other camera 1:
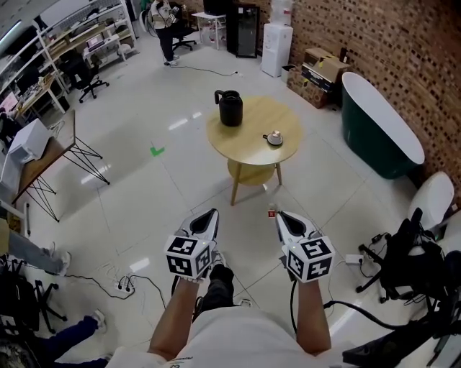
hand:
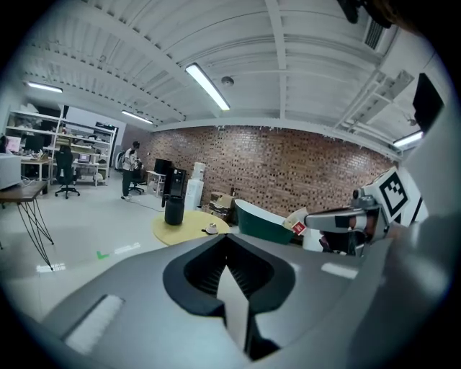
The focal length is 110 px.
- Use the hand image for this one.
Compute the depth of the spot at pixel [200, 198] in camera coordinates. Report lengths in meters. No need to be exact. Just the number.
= 2.8
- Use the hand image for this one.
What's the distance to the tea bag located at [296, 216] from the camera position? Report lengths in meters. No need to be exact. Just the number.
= 0.2
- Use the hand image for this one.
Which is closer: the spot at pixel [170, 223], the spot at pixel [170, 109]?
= spot at pixel [170, 223]
